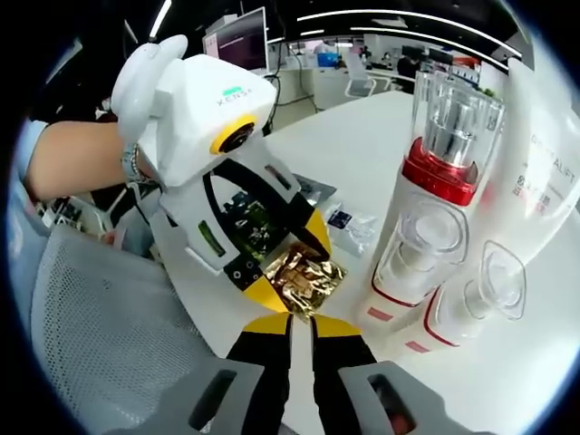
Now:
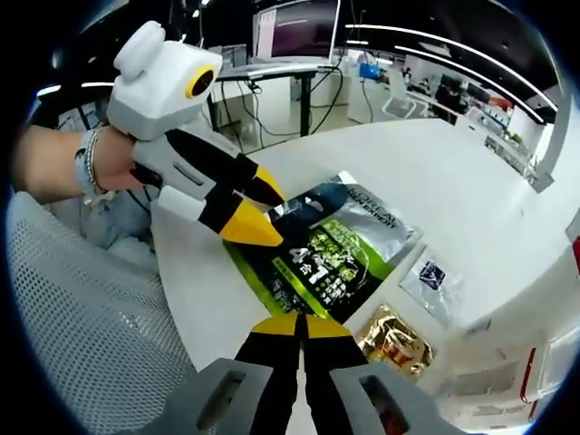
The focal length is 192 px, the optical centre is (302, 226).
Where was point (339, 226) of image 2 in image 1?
hidden
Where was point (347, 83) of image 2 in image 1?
[309, 76]
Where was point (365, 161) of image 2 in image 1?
[298, 150]
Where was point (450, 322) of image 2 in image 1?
[362, 252]
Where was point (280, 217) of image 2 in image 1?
[231, 205]
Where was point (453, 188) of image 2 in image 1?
[383, 150]
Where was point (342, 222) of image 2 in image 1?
hidden
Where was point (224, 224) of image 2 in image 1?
moved
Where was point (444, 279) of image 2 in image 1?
[355, 221]
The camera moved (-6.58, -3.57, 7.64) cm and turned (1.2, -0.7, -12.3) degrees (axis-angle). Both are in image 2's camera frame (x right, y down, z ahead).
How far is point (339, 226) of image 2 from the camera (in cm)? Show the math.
In image 1: hidden, so can't triangulate
Estimated depth ~ 17.0 cm
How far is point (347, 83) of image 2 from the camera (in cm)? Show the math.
In image 1: (309, 76)
Lens distortion: too large to triangulate
Estimated depth ~ 234.5 cm
